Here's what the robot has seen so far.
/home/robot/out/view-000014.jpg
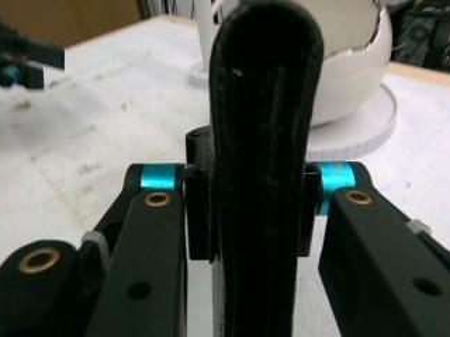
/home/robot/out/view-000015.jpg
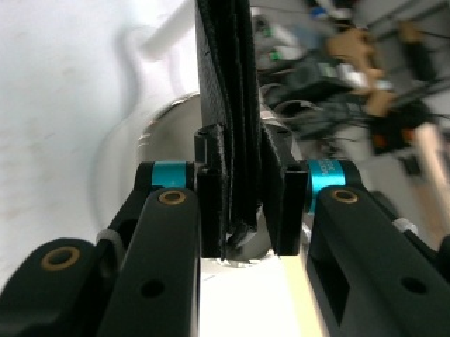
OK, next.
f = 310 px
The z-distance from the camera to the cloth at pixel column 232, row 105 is 3.5 inches.
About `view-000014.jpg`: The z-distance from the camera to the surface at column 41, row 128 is 14.3 inches.
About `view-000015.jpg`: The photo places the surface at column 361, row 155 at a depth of 92.3 inches.
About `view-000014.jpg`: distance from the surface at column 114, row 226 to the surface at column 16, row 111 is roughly 17.0 inches
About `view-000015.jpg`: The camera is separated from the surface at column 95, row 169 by 9.6 inches.
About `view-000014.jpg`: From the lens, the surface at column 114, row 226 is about 2.9 inches away.
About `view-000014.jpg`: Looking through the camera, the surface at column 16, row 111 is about 16.0 inches away.
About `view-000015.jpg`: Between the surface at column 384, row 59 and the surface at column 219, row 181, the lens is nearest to the surface at column 219, row 181.
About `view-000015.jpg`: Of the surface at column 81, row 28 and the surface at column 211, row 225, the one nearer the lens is the surface at column 211, row 225.
